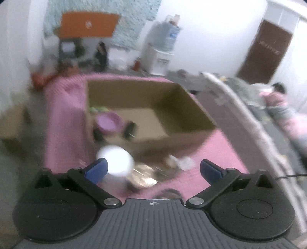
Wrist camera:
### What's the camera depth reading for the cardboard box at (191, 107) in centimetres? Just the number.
41.4

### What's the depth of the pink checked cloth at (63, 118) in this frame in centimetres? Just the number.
35.8

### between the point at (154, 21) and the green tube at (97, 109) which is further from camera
point at (154, 21)

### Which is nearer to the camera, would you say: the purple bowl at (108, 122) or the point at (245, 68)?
purple bowl at (108, 122)

